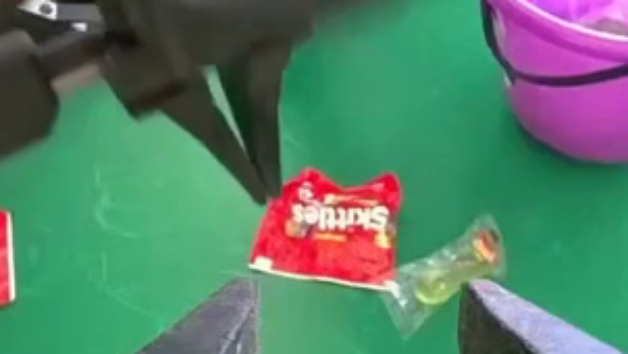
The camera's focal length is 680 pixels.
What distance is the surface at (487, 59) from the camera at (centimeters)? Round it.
46 centimeters.
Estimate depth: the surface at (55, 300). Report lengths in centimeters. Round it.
Around 42 centimeters.
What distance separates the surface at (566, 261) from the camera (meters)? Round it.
Depth: 0.37 meters.
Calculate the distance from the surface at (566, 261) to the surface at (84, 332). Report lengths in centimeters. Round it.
That's roughly 28 centimeters.
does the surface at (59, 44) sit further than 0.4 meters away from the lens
no
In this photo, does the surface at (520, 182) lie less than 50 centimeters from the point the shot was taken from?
yes
